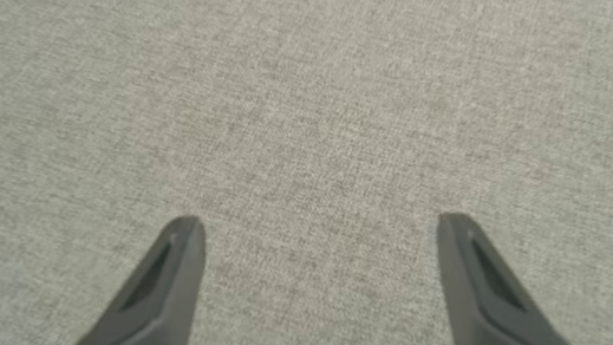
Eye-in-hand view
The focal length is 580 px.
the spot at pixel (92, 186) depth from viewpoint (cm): 16.4
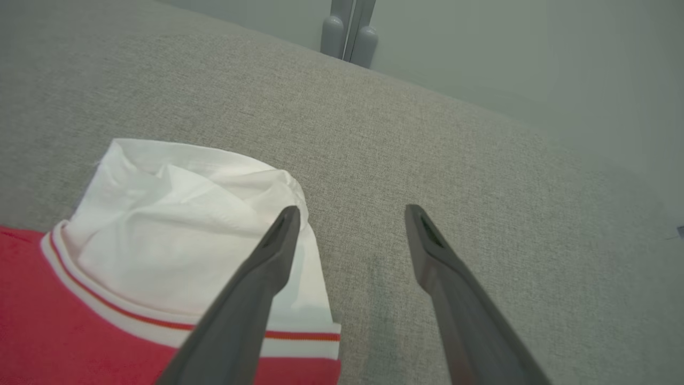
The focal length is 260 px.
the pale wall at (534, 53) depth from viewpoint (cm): 43.9
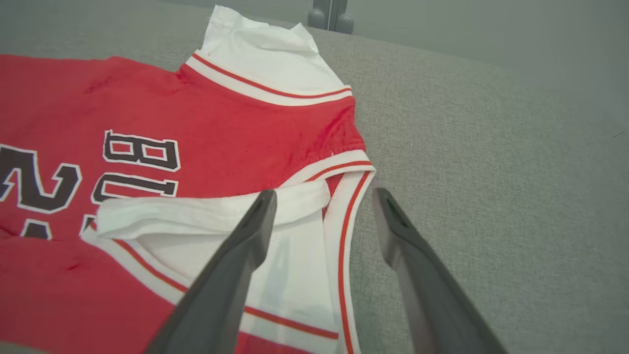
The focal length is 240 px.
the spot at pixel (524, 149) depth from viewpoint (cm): 23.5
